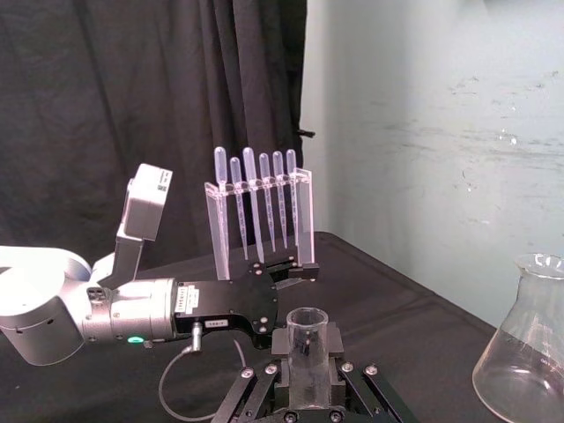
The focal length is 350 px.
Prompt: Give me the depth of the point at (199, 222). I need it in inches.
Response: 47.7

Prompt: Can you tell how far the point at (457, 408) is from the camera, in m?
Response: 0.346

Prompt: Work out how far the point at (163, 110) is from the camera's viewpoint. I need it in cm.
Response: 109.7

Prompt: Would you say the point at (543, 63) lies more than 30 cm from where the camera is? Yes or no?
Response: Yes.

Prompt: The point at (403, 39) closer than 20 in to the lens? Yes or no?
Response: No.

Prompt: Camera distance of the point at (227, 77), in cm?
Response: 93.4

